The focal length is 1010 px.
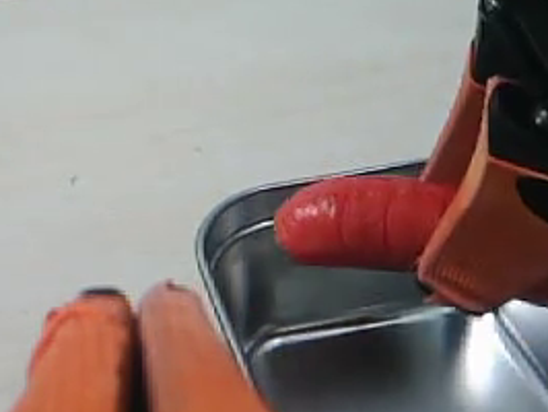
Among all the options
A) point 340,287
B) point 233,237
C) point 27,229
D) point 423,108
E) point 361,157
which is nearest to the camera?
point 233,237

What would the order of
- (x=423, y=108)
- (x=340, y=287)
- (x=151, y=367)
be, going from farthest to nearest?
(x=423, y=108)
(x=340, y=287)
(x=151, y=367)

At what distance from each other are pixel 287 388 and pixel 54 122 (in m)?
0.21

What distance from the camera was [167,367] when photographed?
0.10m

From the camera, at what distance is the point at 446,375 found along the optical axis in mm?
388

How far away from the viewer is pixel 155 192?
47.4cm

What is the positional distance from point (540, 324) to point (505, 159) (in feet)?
0.41

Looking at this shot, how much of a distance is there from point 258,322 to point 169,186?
113mm

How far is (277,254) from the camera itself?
0.38m

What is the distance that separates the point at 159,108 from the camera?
53.6 centimetres

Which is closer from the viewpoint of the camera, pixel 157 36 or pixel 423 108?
pixel 423 108

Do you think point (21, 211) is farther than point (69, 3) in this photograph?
No

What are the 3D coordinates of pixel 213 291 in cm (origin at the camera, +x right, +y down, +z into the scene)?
(-1.9, 2.6, 31.8)

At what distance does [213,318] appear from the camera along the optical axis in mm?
324

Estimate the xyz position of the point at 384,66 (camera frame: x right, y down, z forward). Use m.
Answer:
(0.062, -0.078, 0.581)

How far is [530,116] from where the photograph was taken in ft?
0.93

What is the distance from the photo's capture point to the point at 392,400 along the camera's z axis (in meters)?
0.38

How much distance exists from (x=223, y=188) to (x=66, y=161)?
0.08 meters

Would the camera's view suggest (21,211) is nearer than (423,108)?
Yes

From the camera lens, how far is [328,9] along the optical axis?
2.108ft

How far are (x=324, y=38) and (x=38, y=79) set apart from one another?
6.79 inches

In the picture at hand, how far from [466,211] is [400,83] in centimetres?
28.5

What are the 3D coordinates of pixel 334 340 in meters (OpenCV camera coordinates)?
(0.022, 0.050, 0.397)
